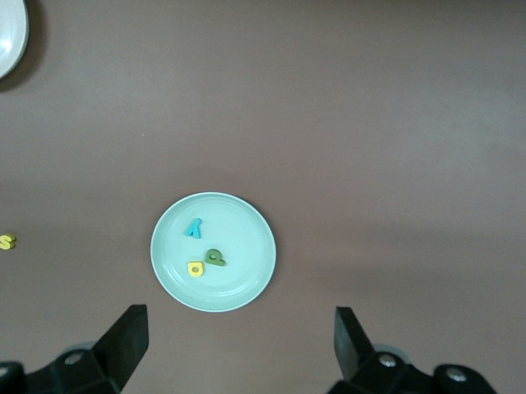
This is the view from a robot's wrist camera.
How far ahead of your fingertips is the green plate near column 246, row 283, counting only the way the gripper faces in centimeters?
35.1

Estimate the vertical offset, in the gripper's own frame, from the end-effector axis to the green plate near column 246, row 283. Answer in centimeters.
12.3 down

